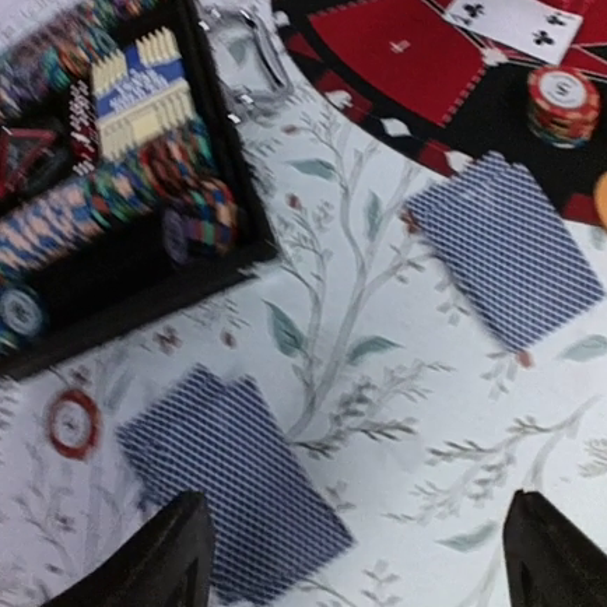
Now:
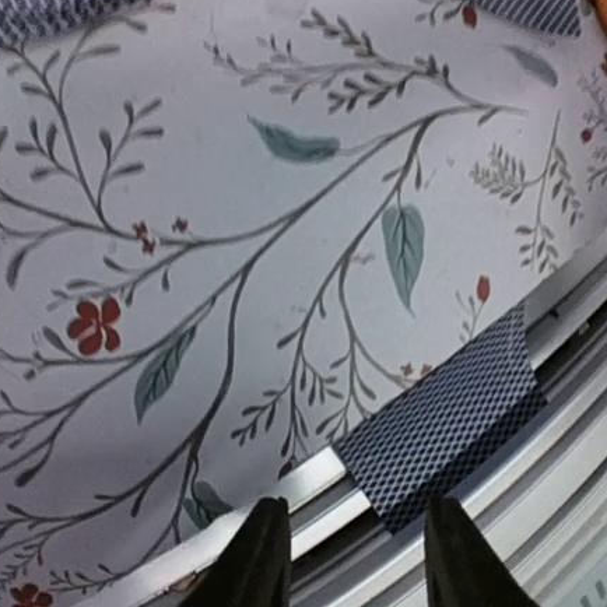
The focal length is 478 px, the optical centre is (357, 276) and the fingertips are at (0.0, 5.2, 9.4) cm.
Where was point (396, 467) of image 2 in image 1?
out of view
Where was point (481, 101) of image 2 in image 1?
[565, 418]
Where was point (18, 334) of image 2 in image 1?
out of view
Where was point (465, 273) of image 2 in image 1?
[603, 533]
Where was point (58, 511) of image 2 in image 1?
out of view
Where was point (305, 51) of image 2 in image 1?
[440, 480]
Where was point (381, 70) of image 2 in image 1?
[491, 458]
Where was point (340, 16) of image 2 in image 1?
[445, 440]
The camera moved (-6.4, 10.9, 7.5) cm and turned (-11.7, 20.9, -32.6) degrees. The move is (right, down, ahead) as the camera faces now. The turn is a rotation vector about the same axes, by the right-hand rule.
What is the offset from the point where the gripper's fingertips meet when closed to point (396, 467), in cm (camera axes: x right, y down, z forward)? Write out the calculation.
Same point in image 1: out of view, so can't triangulate
Depth by eye ≈ 15.8 cm
Right of the camera ≈ 1.4 cm
Down from the camera ≈ 6.7 cm
From the fingertips = (right, down, depth) − fingertips = (1.4, 6.7, 15.8) − (0.0, 5.2, 9.4) = (1.4, 1.5, 6.4) cm
Between the fingers? no
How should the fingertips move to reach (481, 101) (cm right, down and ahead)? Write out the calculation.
Same point in image 1: (565, 418)
Lens distortion: too large to triangulate
Depth by eye ≈ 16.1 cm
Right of the camera ≈ 4.5 cm
Down from the camera ≈ -6.3 cm
From the fingertips = (right, down, depth) − fingertips = (4.5, -6.3, 16.1) − (0.0, 5.2, 9.4) = (4.5, -11.5, 6.7) cm
Between the fingers? no
